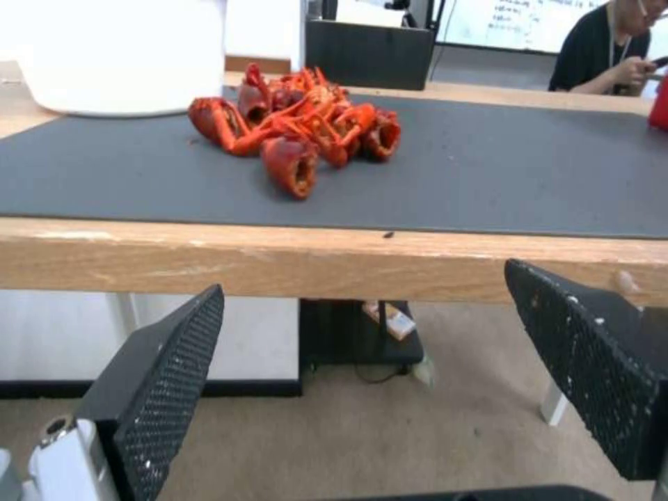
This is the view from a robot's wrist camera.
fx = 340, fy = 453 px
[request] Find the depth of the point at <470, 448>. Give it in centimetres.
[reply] 99.3 cm
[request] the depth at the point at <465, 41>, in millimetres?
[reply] 2494 mm
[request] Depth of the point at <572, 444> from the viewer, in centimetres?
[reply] 103.0 cm
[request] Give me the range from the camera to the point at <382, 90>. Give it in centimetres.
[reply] 60.5 cm
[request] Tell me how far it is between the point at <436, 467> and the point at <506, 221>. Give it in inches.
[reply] 35.6 in
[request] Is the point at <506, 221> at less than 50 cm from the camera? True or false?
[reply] true
